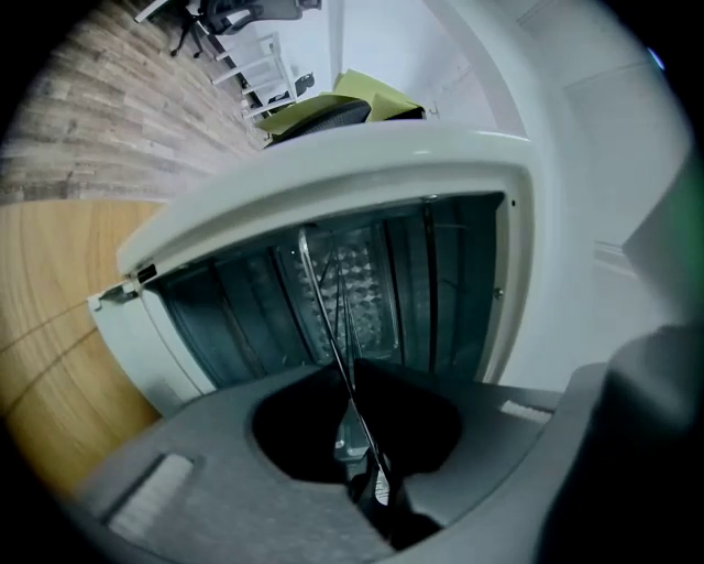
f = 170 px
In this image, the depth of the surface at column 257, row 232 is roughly 7.6 cm.
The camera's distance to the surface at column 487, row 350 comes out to 9.6 cm.
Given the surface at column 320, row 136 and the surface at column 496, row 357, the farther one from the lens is the surface at column 496, row 357.
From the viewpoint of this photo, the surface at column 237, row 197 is 4.8 cm away.
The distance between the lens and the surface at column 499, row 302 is 8.2 cm.
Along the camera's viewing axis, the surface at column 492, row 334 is 9.1 cm out.
